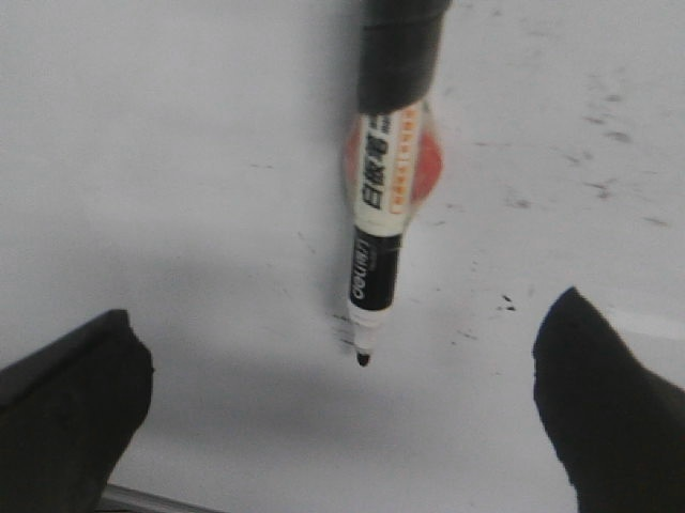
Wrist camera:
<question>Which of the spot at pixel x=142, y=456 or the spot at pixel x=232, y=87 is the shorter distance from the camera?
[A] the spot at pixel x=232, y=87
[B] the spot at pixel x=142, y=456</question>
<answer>A</answer>
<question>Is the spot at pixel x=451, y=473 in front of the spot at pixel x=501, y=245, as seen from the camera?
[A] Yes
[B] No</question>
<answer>B</answer>
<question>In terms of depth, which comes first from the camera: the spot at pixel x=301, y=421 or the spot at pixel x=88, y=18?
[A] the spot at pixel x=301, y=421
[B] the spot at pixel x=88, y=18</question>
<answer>B</answer>
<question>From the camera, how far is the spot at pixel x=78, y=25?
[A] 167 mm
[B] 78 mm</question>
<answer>A</answer>
